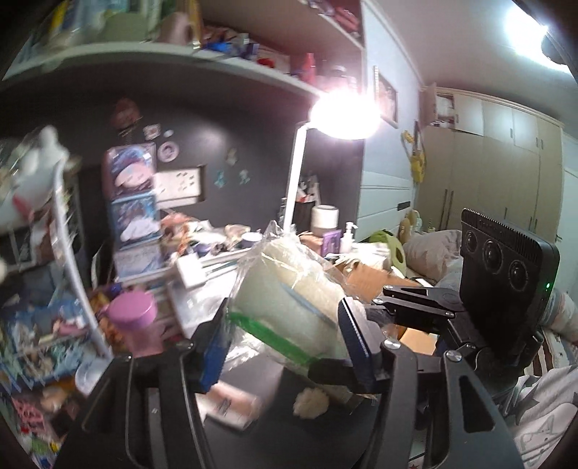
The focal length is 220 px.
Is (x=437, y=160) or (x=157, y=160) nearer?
(x=157, y=160)

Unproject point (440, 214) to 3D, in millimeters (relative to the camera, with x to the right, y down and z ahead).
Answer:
(1899, -358, 2263)

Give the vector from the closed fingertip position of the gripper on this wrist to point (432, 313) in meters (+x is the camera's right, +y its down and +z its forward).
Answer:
(0.113, 0.020, 0.010)

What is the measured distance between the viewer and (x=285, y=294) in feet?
0.331

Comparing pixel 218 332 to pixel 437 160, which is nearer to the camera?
pixel 218 332

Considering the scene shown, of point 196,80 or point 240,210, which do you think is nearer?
point 196,80

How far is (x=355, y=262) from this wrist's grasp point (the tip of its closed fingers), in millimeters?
316

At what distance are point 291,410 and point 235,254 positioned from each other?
1.081 feet

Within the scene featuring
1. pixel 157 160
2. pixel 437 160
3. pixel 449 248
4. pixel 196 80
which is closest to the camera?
pixel 196 80

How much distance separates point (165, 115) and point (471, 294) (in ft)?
2.067

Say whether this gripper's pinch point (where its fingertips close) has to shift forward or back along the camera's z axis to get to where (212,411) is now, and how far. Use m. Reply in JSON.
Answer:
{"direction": "forward", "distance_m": 0.118}

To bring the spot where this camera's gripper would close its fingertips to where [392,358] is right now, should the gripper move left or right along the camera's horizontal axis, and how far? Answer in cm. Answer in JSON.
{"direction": "right", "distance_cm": 4.0}

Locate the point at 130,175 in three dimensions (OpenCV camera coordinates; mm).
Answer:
(-259, -112, 285)

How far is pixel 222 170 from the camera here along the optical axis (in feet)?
1.902

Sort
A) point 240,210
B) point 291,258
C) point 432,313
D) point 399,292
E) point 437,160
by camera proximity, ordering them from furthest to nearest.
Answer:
1. point 437,160
2. point 240,210
3. point 399,292
4. point 432,313
5. point 291,258

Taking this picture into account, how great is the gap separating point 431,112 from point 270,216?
2.743m

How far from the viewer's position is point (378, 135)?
4.135 feet

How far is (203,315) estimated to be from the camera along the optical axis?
1.243 ft

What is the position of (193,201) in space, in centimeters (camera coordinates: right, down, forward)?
(-25.7, -11.6, 56.1)

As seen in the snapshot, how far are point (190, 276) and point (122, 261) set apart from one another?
13.6cm

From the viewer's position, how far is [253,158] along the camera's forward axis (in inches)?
25.21

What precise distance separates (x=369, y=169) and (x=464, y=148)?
77.15 inches

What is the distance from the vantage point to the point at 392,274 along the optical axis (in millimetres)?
369

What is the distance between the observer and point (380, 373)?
0.067 m

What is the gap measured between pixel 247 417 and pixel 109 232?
1.534 feet

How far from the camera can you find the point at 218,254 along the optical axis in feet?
1.467

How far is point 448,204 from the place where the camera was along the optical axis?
216.2 centimetres
